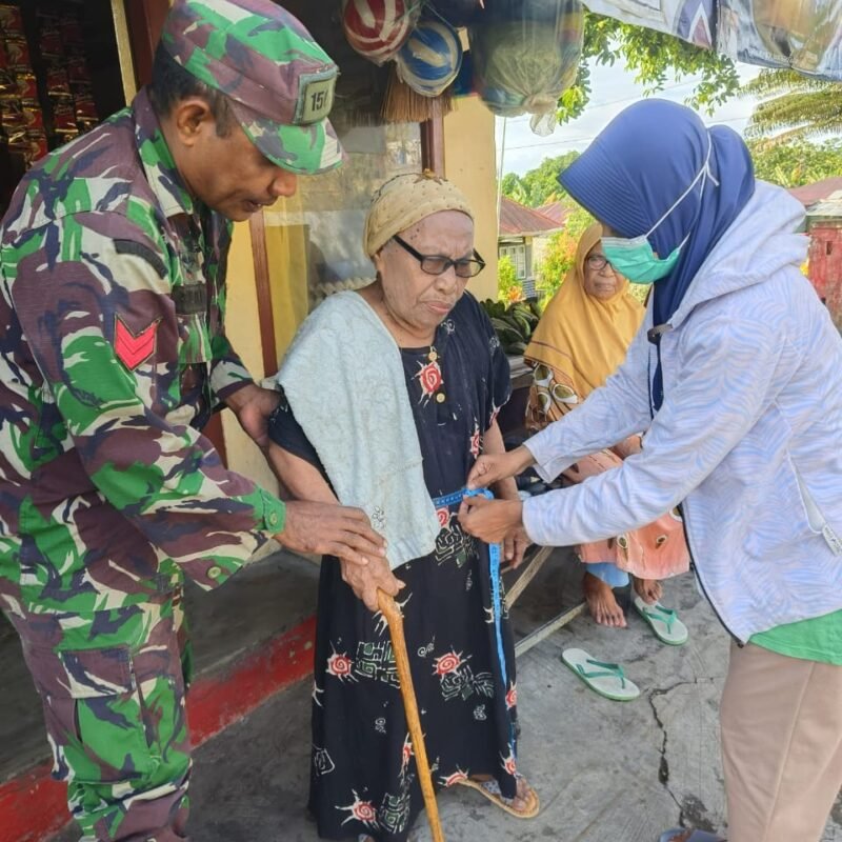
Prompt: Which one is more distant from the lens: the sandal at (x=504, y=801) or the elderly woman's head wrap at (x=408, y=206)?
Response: the sandal

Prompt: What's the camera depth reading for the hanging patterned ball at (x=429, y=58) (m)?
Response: about 2.53 m

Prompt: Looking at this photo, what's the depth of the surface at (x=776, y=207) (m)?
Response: about 1.56 m

